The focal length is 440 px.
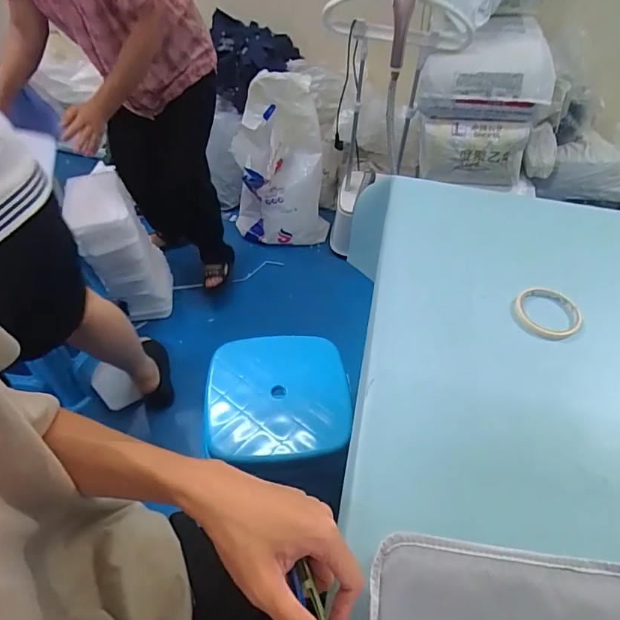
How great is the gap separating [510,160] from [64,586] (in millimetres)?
1547

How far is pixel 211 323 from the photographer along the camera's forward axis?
161.0 centimetres

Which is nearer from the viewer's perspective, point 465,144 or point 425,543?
point 425,543

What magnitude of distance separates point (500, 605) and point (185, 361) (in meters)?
1.415

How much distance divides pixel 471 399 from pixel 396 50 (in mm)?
1221

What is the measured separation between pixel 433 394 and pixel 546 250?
0.326m

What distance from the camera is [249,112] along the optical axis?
1.742 meters

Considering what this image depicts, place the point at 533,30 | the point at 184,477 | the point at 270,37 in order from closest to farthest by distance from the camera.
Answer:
the point at 184,477 < the point at 533,30 < the point at 270,37

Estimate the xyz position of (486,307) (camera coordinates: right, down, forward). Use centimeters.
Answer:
(24.8, -0.4, 61.3)

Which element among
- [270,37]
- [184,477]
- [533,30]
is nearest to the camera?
[184,477]

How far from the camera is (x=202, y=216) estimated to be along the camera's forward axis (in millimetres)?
1700

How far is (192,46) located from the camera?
122.5 centimetres

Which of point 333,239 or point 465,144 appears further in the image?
point 333,239

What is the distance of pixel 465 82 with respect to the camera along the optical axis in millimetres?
1330

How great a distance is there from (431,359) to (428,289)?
0.393ft

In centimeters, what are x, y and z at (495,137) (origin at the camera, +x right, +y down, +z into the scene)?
(61.5, -57.1, 143.2)

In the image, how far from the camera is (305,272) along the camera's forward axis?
182.5cm

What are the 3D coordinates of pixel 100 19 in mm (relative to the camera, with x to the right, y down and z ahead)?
(-492, -686, 1037)

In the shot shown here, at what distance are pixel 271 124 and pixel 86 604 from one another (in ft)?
5.220

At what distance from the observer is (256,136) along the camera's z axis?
172.4 centimetres

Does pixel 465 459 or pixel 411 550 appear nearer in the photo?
pixel 411 550

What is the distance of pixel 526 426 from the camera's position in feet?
1.591

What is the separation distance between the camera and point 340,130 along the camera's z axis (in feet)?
5.526
